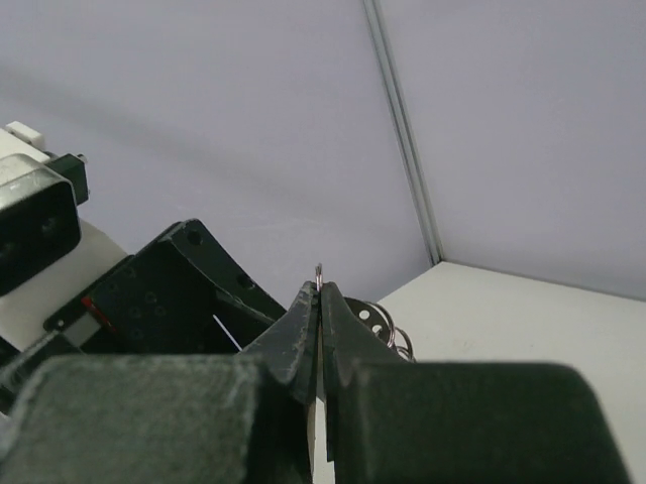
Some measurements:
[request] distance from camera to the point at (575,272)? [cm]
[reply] 71.3 cm.
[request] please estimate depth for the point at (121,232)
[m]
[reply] 0.671 m.
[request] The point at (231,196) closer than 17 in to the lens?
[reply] Nope.
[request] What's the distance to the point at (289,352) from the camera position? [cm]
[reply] 8.2 cm.
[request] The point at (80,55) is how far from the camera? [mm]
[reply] 610 mm.
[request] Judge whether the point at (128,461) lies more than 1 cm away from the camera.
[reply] Yep.
